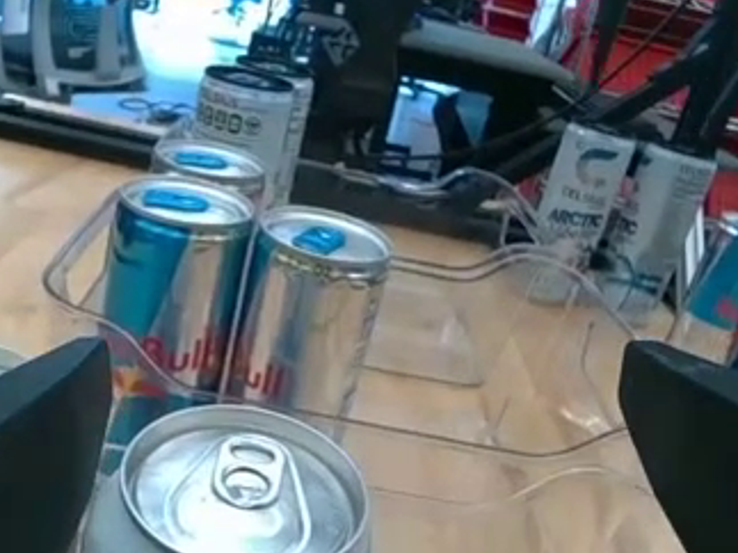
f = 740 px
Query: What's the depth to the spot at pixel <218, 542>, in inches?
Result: Approximately 6.0 in
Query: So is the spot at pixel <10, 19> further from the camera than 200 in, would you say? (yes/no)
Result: No
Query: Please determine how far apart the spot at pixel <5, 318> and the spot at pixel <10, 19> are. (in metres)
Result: Approximately 2.384 m
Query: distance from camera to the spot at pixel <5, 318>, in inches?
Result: Approximately 16.3 in
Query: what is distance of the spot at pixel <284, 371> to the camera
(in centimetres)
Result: Approximately 28.8 cm
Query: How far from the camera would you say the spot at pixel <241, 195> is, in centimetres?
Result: Approximately 32.5 cm
